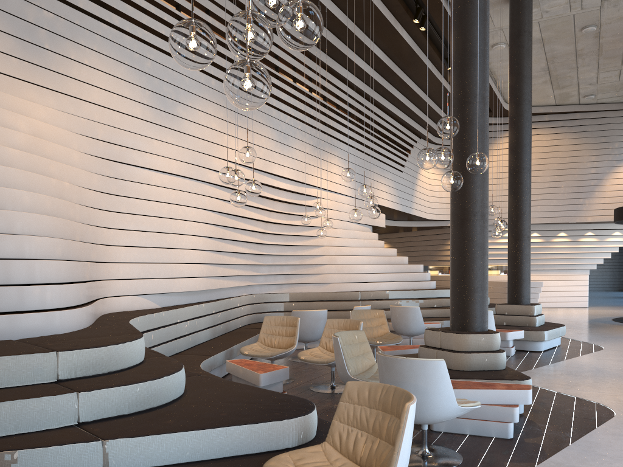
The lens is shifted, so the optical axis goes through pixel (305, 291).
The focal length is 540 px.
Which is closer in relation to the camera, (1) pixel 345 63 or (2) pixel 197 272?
(2) pixel 197 272

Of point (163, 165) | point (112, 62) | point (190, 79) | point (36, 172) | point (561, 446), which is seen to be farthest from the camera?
point (190, 79)

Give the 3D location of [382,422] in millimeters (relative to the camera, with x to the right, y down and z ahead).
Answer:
(381, 649, 2649)

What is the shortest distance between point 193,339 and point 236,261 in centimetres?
195

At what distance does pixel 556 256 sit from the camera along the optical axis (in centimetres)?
1750

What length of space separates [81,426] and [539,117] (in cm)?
1680

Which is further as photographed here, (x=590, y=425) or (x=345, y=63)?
(x=345, y=63)

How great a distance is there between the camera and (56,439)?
255cm

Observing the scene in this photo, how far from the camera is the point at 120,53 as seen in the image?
227 inches

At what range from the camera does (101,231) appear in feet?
17.9

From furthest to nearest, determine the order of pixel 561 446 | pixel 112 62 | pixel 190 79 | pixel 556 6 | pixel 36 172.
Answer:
1. pixel 556 6
2. pixel 190 79
3. pixel 112 62
4. pixel 36 172
5. pixel 561 446

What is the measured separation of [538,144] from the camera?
16381 millimetres

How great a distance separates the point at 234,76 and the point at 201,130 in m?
5.46

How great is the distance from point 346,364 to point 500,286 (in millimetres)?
13707

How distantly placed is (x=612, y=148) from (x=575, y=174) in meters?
1.20

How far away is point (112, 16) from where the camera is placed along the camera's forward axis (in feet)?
18.6

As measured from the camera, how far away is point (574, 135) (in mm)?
16132

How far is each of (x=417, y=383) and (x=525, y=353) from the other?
5.64m

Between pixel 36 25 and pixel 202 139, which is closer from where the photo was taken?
pixel 36 25

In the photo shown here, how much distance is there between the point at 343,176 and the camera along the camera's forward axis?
6.31 metres

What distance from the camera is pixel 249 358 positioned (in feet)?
26.3

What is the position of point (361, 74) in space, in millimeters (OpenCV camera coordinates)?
(1165, -4532, 11195)

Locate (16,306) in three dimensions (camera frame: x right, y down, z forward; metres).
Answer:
(-1.94, 0.10, 3.61)
